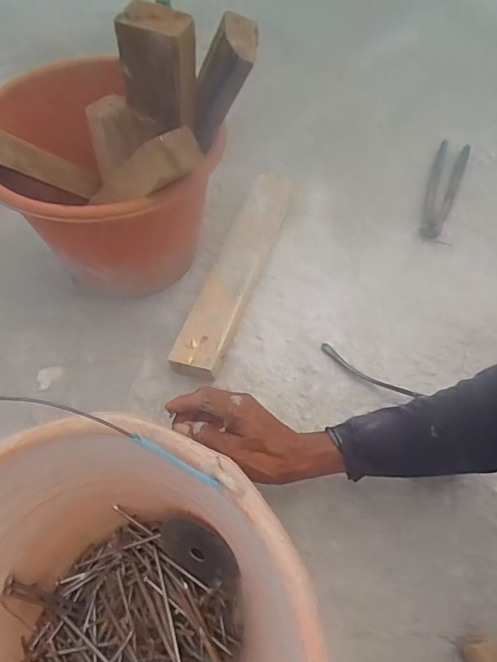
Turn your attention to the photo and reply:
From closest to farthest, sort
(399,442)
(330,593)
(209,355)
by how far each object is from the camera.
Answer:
(399,442) → (330,593) → (209,355)

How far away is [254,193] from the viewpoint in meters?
0.71

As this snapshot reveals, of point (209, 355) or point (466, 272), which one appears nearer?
point (209, 355)

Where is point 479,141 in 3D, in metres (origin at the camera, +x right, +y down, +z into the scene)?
(0.425, -0.349, 0.820)

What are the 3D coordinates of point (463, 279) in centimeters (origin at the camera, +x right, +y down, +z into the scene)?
(32.5, -7.8, 67.1)

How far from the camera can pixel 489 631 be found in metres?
0.43

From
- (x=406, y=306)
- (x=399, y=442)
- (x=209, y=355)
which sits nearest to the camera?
(x=399, y=442)

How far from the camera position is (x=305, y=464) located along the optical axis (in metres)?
0.42

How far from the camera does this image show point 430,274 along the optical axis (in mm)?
672

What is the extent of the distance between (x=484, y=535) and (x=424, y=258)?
391mm

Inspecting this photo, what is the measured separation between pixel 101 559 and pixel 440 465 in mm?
340

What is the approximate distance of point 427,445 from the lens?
0.39 m

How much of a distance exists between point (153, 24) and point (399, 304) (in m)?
0.46

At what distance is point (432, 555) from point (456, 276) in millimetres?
397

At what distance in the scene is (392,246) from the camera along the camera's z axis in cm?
69.9

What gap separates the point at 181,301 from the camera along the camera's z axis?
0.65 meters

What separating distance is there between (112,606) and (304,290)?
0.45 m

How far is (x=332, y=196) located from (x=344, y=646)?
0.68 m

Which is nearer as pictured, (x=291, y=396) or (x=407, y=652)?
(x=407, y=652)

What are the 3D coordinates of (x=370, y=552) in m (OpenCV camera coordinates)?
(0.132, 0.238, 0.478)

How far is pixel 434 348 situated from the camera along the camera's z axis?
58.5cm

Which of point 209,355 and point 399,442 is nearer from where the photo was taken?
point 399,442

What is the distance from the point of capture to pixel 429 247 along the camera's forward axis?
694 millimetres
